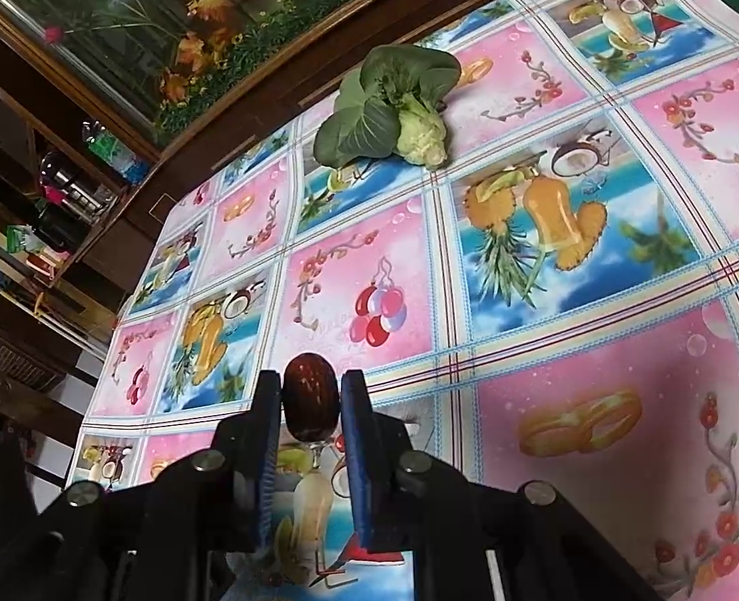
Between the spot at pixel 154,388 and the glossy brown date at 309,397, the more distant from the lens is the spot at pixel 154,388.
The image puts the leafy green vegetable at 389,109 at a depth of 27.0 centimetres.
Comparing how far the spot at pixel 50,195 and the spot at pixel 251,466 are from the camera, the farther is the spot at pixel 50,195.
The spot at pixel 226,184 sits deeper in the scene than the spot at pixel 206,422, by 21.0 centimetres.
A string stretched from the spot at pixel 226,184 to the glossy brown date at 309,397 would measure 44.4 centimetres.
